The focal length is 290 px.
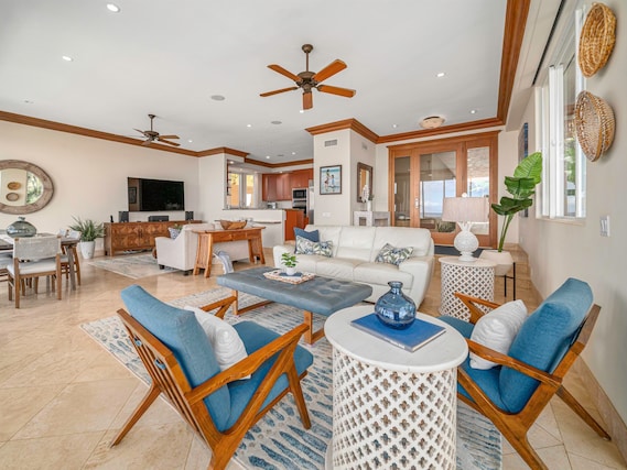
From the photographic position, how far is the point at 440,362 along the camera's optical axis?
1.02 m

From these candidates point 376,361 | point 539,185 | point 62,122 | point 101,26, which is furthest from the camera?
point 62,122

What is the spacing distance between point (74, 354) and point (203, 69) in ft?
11.3

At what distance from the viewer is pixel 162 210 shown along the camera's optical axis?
7735 millimetres

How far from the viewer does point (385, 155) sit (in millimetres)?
7233

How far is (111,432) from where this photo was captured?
140 centimetres

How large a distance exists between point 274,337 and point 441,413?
865 millimetres

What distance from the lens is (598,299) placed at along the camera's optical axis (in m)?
1.72

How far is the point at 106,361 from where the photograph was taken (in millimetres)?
2051

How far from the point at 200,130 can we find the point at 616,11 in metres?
6.41

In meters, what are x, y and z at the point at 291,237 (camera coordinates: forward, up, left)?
(8.71, -0.06, 0.69)

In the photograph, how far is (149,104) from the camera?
4.79 metres

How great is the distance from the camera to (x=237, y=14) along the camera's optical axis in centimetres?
266

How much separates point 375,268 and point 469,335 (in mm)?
1638

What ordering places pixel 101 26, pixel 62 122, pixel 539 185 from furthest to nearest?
pixel 62 122 → pixel 539 185 → pixel 101 26

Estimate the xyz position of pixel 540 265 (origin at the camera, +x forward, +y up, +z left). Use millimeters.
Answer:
(3530, -361, -2649)

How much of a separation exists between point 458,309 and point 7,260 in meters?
5.17

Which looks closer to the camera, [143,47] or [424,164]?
[143,47]

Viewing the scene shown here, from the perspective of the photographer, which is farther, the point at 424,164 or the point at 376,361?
the point at 424,164

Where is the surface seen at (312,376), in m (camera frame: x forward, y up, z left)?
(1.93, -0.94, 0.01)

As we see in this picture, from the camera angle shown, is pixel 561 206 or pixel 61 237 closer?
pixel 561 206

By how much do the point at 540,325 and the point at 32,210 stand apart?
7.85m

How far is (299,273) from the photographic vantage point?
9.75 ft
